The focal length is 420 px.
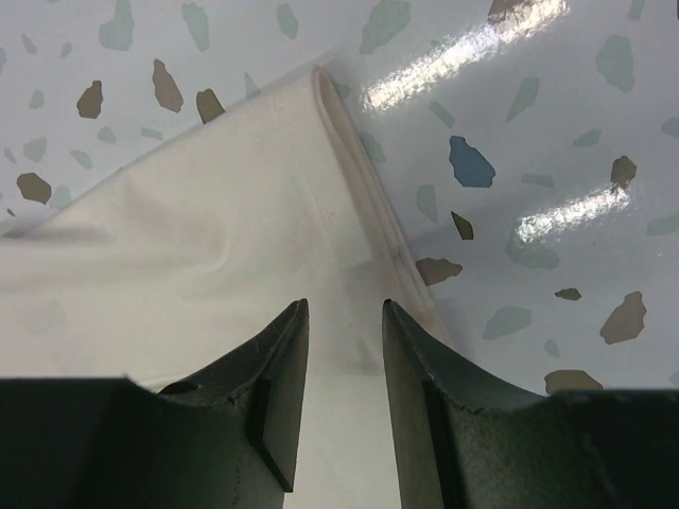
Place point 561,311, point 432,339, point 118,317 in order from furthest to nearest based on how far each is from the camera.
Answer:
point 118,317
point 561,311
point 432,339

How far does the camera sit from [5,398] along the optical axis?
3.3 centimetres

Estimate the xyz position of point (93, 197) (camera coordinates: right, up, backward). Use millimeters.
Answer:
(-118, 29, -192)

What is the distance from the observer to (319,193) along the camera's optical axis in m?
0.166

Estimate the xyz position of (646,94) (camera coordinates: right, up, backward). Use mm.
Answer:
(93, 52, -128)

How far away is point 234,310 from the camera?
0.202 meters

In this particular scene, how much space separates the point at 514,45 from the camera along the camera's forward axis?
13.3 cm

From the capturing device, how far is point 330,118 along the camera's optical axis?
0.504ft

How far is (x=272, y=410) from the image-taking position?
8.0cm

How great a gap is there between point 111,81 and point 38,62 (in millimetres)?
38

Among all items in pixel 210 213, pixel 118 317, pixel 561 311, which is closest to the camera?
pixel 561 311

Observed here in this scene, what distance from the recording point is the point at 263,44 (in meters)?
0.153

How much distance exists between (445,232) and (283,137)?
0.072 m

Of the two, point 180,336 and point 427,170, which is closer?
point 427,170

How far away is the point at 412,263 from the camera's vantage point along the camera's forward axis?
168mm

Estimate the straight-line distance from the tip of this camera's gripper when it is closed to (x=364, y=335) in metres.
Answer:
0.040

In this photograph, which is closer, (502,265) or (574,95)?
(574,95)

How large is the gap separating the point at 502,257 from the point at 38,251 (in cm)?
22.5

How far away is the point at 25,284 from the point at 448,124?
9.63 inches

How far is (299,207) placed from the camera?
0.558 feet

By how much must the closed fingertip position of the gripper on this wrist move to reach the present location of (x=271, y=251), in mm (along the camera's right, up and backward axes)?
(-32, 22, -31)

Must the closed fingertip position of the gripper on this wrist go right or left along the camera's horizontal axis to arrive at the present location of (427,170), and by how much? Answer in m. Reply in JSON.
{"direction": "right", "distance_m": 0.030}

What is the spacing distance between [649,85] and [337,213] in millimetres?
111

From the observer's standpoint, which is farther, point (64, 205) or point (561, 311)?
point (64, 205)

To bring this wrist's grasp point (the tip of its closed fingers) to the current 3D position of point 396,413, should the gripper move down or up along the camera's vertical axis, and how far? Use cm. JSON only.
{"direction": "down", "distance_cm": 2.2}

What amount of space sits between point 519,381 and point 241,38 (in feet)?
0.573

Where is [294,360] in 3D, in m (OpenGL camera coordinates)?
(-0.014, -0.026, -0.110)
